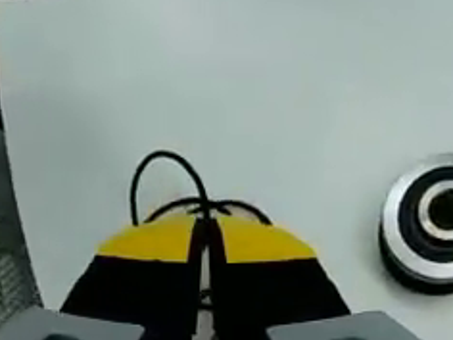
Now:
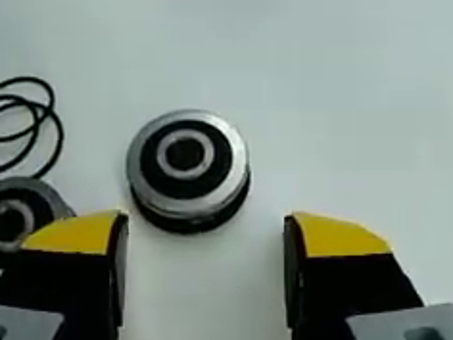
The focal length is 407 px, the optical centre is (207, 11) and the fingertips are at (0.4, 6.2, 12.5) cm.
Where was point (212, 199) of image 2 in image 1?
out of view
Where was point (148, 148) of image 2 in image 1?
[407, 208]
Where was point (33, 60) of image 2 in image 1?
[158, 137]
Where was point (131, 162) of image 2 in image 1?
[386, 226]
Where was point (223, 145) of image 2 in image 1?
out of view
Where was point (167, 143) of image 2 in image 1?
[429, 199]
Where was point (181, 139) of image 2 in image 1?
[443, 193]
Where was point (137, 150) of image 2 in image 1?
[393, 212]
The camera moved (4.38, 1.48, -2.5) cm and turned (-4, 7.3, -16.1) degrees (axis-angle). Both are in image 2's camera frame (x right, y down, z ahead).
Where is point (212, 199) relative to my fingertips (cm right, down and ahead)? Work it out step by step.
Same point in image 1: out of view, so can't triangulate
Depth ≈ 11.8 cm
Right of the camera ≈ 0.2 cm
Down from the camera ≈ 5.9 cm
From the fingertips = (right, down, depth) - fingertips = (0.2, 5.9, 11.8) - (0.4, 6.2, 12.5) = (-0.2, -0.3, -0.7) cm
Would closing now pinch that exact spot? yes
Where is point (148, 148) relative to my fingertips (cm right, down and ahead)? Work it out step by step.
Same point in image 1: (407, 208)
Lens distortion: too large to triangulate
Depth ≈ 13.4 cm
Right of the camera ≈ -2.0 cm
Down from the camera ≈ 4.7 cm
From the fingertips = (right, down, depth) - fingertips = (-2.0, 4.7, 13.4) - (0.4, 6.2, 12.5) = (-2.4, -1.5, 0.9) cm
Would closing now pinch that exact spot? maybe
